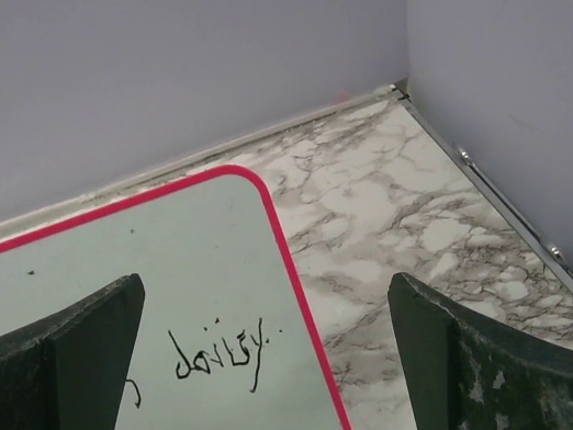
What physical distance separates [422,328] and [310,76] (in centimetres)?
60.6

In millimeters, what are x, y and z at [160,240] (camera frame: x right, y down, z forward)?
(-80, 17, 272)

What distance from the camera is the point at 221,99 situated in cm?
65.1

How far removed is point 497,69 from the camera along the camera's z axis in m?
0.484

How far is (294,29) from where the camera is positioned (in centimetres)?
60.8

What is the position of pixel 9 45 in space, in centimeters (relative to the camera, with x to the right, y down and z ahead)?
(-33.5, -20.5, 51.7)

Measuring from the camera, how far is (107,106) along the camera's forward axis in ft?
1.988

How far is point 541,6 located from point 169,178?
0.516m

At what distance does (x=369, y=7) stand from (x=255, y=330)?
519 millimetres

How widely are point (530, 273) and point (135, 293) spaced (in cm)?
43.0

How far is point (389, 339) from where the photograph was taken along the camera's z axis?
0.424m

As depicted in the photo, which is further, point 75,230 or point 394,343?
point 394,343

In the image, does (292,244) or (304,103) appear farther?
(304,103)

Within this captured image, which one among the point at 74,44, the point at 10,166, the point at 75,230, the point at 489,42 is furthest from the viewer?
the point at 10,166

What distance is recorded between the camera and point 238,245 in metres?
0.275

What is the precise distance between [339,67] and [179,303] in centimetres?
51.0

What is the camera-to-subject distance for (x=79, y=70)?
562mm

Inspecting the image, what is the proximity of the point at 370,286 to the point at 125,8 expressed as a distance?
0.443m

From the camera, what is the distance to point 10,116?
0.576m

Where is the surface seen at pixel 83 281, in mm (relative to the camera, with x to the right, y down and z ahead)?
(-130, 43, 272)

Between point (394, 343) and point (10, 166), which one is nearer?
point (394, 343)

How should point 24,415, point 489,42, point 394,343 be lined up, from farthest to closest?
point 489,42 → point 394,343 → point 24,415

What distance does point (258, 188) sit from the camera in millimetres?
269
